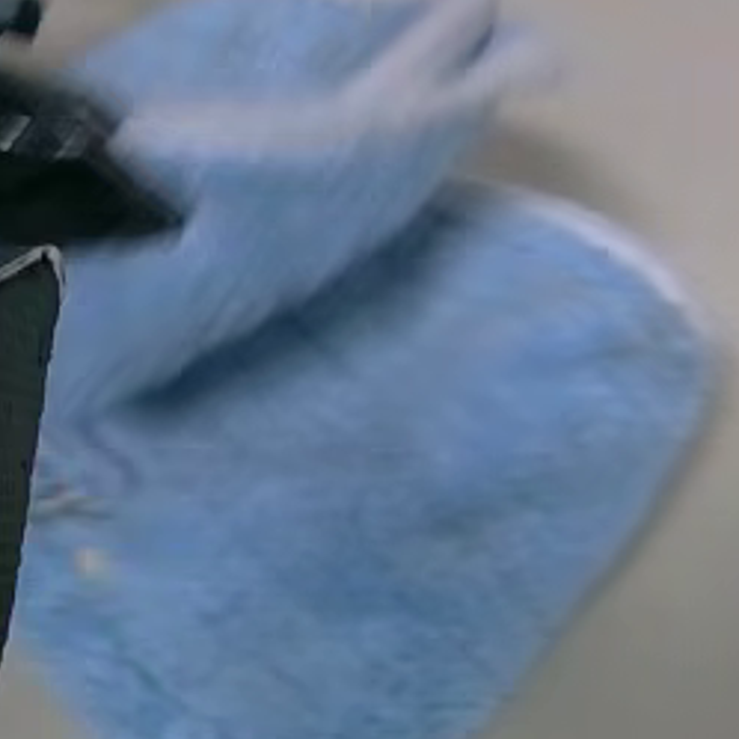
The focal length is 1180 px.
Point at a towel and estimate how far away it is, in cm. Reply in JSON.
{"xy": [366, 416], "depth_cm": 22.7}
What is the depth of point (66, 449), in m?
0.227
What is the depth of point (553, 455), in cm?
21.6
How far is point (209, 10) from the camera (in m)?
0.315
